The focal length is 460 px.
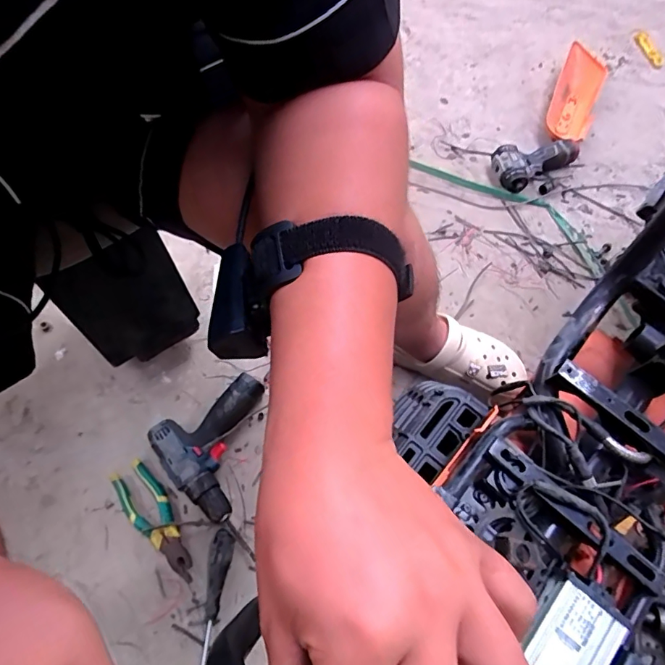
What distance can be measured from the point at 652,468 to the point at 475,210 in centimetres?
65.5

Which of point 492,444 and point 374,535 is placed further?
point 492,444

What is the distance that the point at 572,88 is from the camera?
1.120 meters

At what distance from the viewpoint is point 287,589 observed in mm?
164

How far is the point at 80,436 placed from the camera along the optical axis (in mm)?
770

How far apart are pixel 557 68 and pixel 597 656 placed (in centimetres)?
127.2

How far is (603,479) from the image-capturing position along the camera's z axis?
48.5 cm

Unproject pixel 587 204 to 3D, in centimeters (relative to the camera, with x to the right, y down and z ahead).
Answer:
(54.8, -27.3, 98.2)

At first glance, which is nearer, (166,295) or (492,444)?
(492,444)

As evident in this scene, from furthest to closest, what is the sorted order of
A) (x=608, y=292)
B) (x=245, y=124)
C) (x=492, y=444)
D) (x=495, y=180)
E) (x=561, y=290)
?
1. (x=495, y=180)
2. (x=561, y=290)
3. (x=608, y=292)
4. (x=492, y=444)
5. (x=245, y=124)

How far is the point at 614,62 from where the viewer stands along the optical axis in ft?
3.849

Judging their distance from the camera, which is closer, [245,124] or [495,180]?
[245,124]

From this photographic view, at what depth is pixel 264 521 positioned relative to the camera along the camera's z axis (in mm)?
186

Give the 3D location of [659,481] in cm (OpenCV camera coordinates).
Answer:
(33.8, 15.4, 46.2)

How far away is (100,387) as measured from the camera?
810 millimetres

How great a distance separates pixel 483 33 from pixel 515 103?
0.905 ft

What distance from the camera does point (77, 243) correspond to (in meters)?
0.433

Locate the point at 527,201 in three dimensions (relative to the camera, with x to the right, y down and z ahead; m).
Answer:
(0.423, -0.283, 0.996)

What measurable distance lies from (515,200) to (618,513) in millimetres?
729

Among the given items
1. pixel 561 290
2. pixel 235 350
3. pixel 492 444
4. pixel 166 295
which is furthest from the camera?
pixel 561 290

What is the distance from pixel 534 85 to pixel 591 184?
1.122 ft

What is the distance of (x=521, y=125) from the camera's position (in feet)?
3.614

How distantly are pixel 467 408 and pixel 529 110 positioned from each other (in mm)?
886
